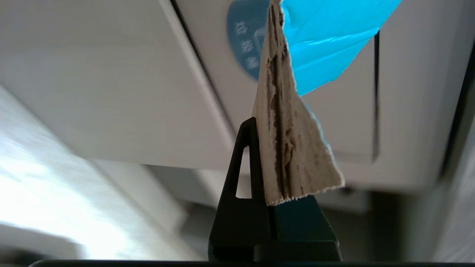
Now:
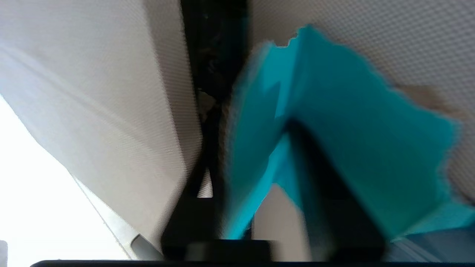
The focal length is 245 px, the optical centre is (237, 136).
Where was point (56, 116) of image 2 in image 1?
[112, 98]
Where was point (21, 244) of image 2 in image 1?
[105, 253]
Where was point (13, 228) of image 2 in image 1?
[96, 240]
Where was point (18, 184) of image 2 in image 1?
[89, 204]
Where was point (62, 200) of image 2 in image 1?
[122, 212]
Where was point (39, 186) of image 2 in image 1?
[103, 203]
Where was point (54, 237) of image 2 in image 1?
[126, 245]
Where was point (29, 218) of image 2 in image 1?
[104, 230]
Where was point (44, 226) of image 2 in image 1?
[116, 236]
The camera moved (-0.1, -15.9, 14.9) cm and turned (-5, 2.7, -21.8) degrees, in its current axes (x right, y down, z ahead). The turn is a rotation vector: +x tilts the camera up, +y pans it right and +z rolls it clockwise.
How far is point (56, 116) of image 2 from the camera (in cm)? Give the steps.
In image 1: (112, 98)
Lens distortion: small
With the camera's turn undone = (112, 98) rotated by (5, -2.7, 21.8) degrees = (122, 26)
Parallax in y = 26 - 116 = -90 px
Pixels from centre = 26 - 136 = -110 px
Depth = (focal length * move down - pixels from centre * move ahead) / parallax = (245 * (-15.9) - (-110) * 14.9) / (-90) = (-3895.5 - (-1639)) / (-90) = -2256.5 / (-90) = 25.1 cm
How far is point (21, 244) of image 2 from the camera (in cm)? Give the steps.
In image 1: (105, 253)
Lens distortion: small
With the camera's turn undone = (105, 253) rotated by (5, -2.7, 21.8) degrees = (63, 173)
Parallax in y = 173 - 244 = -71 px
Pixels from centre = 173 - 136 = 37 px
Depth = (focal length * move down - pixels from centre * move ahead) / parallax = (245 * (-15.9) - 37 * 14.9) / (-71) = (-3895.5 - 551.3) / (-71) = -4446.8 / (-71) = 62.6 cm
